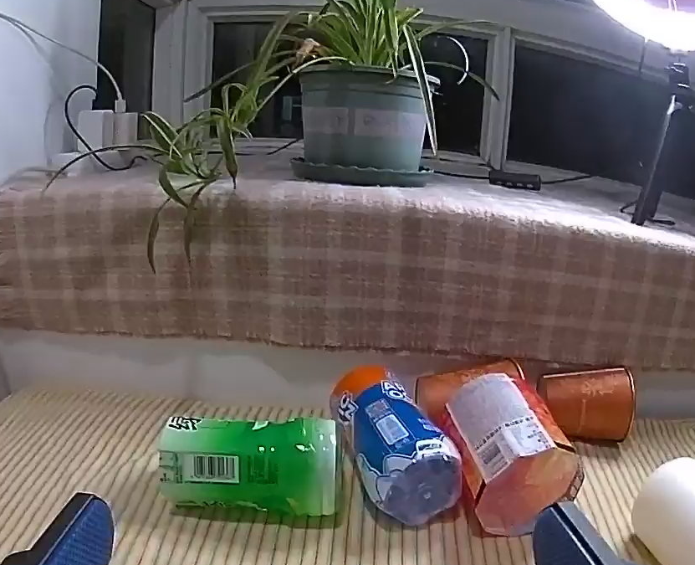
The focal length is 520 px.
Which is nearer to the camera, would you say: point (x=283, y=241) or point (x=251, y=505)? point (x=251, y=505)
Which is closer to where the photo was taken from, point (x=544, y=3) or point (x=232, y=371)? point (x=232, y=371)
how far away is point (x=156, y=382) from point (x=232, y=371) around 0.077 m
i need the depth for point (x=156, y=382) around 0.460 m
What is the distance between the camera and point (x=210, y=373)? around 0.459 m
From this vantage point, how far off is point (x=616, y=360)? around 0.449 m
